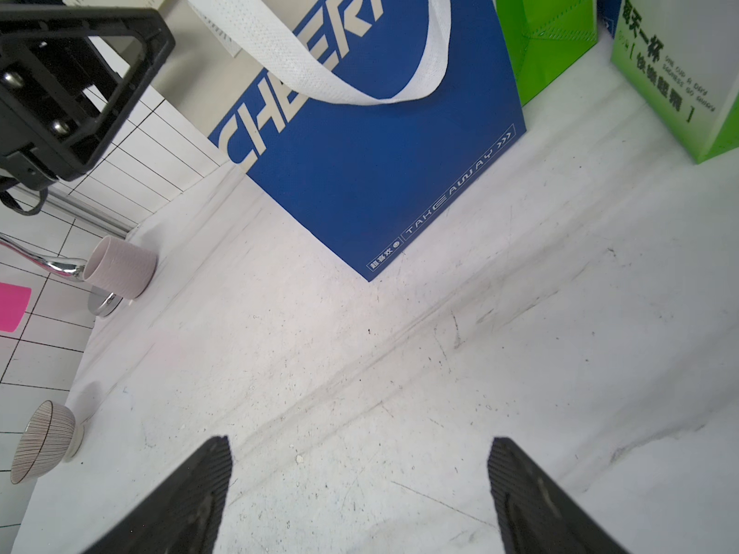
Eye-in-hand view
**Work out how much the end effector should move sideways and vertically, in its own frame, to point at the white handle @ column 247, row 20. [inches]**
Shift 2.4in to the left and 5.1in up.

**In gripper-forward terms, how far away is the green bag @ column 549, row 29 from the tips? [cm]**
Roughly 25.6cm.

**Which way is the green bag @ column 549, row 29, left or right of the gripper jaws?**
Right, that's it.

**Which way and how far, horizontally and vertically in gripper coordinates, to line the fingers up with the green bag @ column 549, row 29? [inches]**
The gripper should go 6.2in to the right and 5.7in up.

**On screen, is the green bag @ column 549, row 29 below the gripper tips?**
No.

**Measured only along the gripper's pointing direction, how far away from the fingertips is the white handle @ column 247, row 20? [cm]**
14.3cm in the pointing direction.

